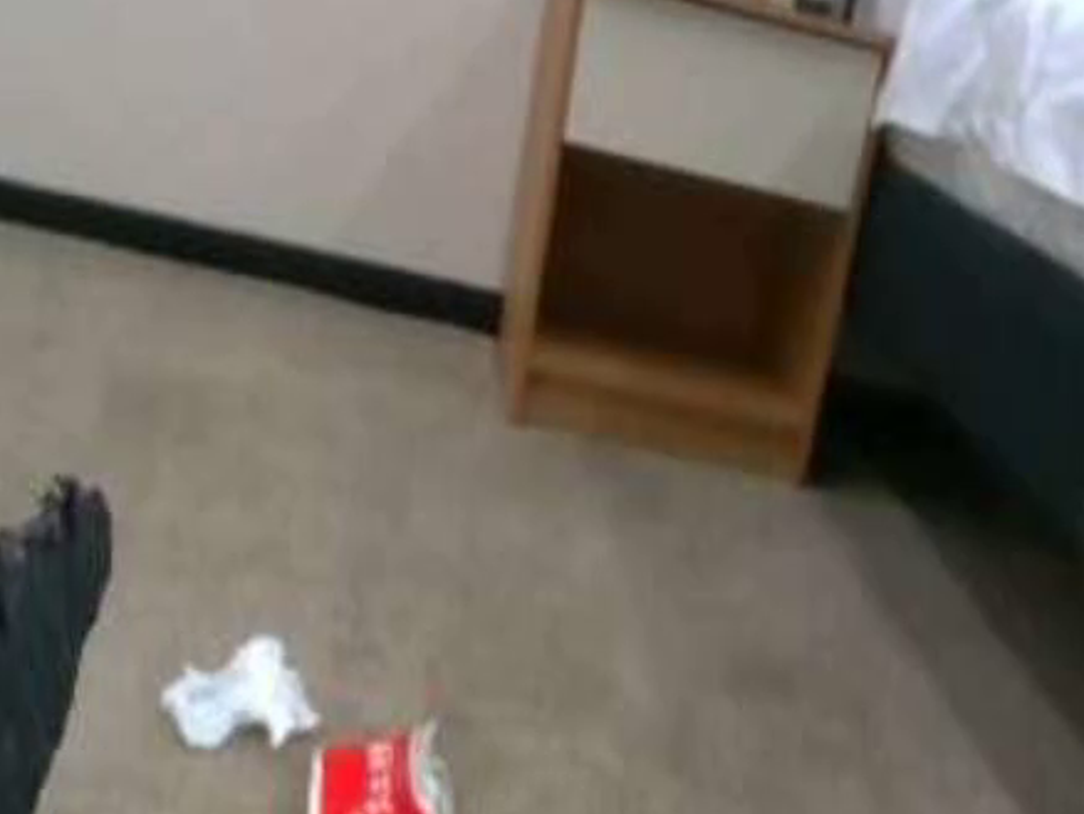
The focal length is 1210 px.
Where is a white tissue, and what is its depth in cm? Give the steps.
Pixel: (253, 689)
Edges: (180, 733), (298, 676)
Size in pixels = sqrt((298 - 180)^2 + (733 - 676)^2) = 131 px
Real size: about 9.4 cm
Depth = focal length * real size / size in pixels = 1210 * 9.4 / 131 = 86.8 cm
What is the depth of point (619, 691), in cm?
107.0
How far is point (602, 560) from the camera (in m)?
1.275
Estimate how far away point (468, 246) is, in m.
1.798
